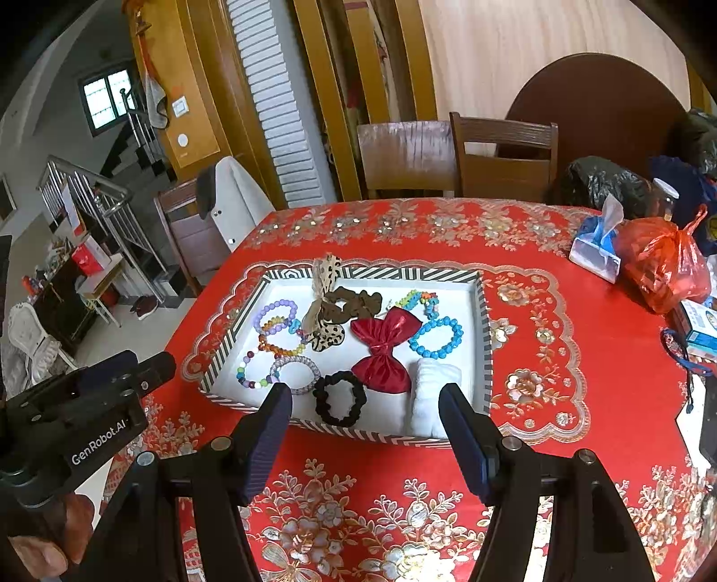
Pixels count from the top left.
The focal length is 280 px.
How far from the spot at pixel (277, 208) is the bow seen at (383, 347)? Tell me briefly. Answer: Best guess: 110.1 centimetres.
Compute the depth of the spot at pixel (277, 208) in camera coordinates. Tell me briefly. Answer: About 117.4 centimetres from the camera.
The bow seen at (383, 347) further away than the spot at pixel (321, 511)? Yes or no? Answer: yes
closest to cam between the spot at pixel (361, 399) and the spot at pixel (454, 230)? Tell me briefly. Answer: The spot at pixel (361, 399).
From the camera, how far is the spot at pixel (250, 474)? Tell me briefly. Answer: It's about 7.2 centimetres away.
What's the spatial distance between the spot at pixel (347, 532) and the spot at pixel (454, 230)? Tell me briefly. Answer: Estimated: 50.1 centimetres.
Give me the depth of the spot at pixel (347, 532). Tell me briefly. Answer: That's 20.1 centimetres.
Estimate how far from the lens the spot at pixel (580, 354) is. Tell me briefly. Answer: 27.1 centimetres or so.
